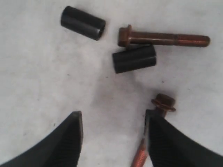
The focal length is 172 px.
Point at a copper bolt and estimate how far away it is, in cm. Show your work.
Position in the image: (163, 38)
Opposite edges: (118, 36), (207, 36)
Size in the image = 207 - 118 = 89 px
Actual size: about 7.2 cm
Depth = focal length * actual size / size in the image = 172 * 7.2 / 89 = 13.9 cm
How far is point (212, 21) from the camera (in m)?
0.145
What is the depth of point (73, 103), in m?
0.150
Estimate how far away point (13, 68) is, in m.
0.150
